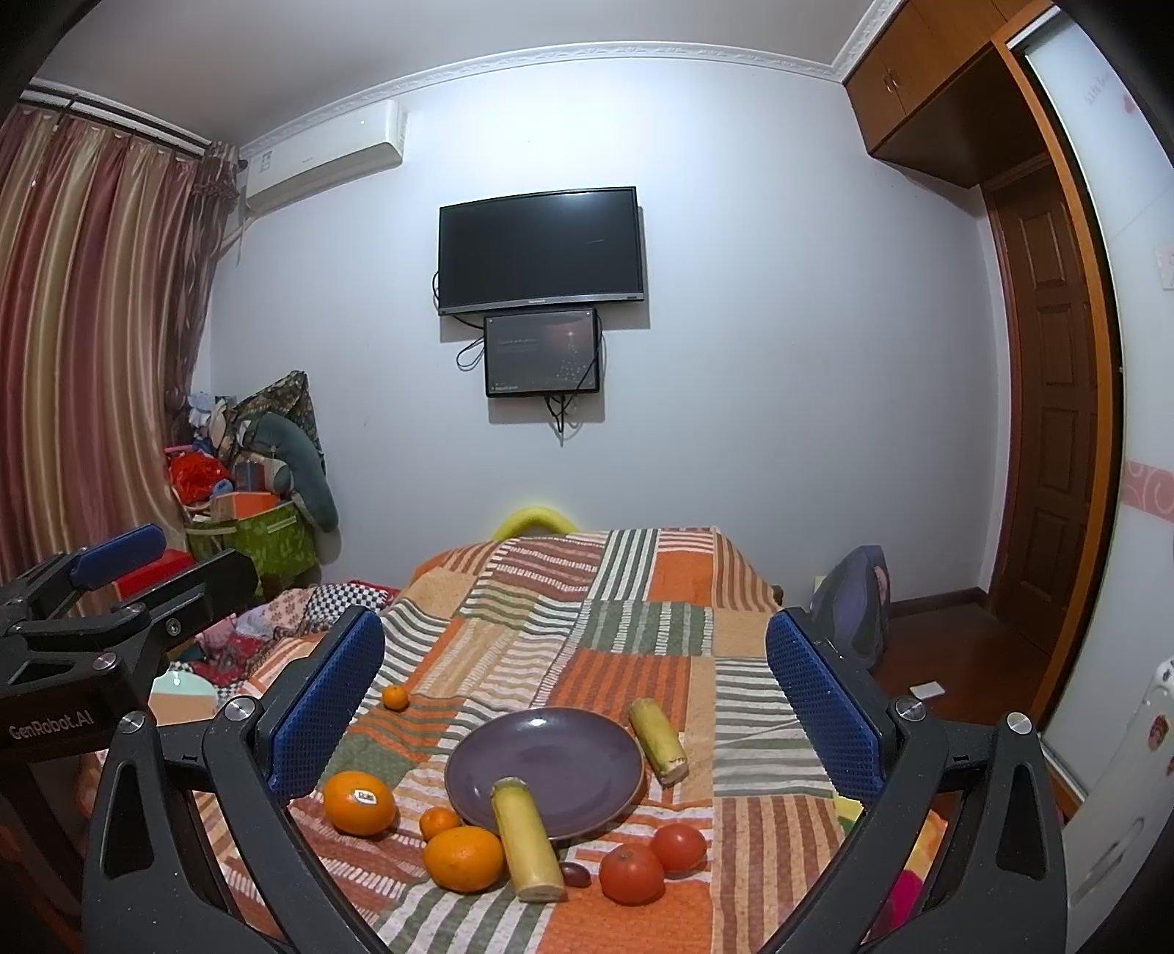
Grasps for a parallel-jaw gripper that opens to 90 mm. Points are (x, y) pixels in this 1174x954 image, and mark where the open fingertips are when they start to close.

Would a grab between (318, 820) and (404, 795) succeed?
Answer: Yes

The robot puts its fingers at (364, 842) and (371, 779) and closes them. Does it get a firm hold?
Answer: Yes

